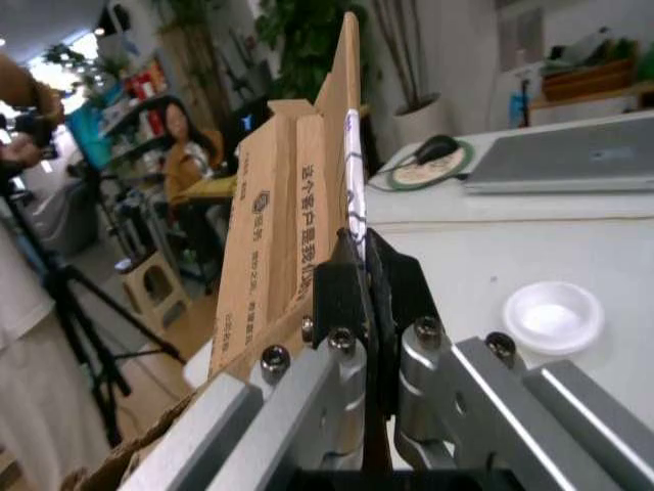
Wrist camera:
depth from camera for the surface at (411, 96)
Depth: 249cm.
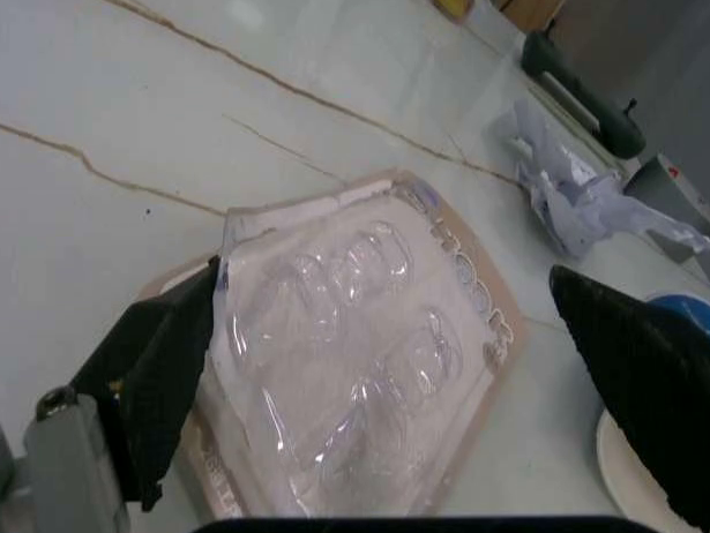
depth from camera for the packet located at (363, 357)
Depth: 17cm.
